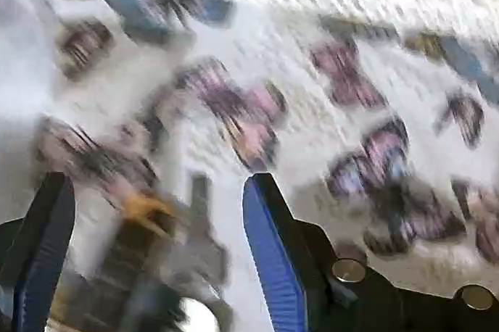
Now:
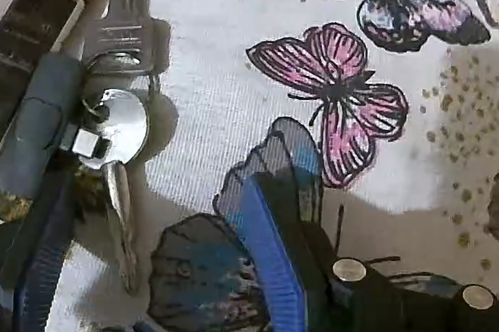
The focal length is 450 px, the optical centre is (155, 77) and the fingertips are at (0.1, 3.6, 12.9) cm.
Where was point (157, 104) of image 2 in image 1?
[222, 311]
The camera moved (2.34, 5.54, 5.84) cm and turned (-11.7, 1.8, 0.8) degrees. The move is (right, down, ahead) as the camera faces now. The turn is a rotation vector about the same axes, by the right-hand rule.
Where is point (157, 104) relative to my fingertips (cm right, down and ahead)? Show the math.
In image 1: (222, 311)
Lens distortion: too large to triangulate
Estimated depth ≈ 13.6 cm
Right of the camera = (x − centre x) × depth / focal length = (157 − 155) × 13.6 / 450 = 0.1 cm
Down from the camera = (y − centre y) × depth / focal length = (104 − 77) × 13.6 / 450 = 0.8 cm
From the fingertips = (right, down, depth) − fingertips = (0.1, 0.8, 13.6) − (0.1, 3.6, 12.9) = (0.0, -2.8, 0.7) cm
Between the fingers? no
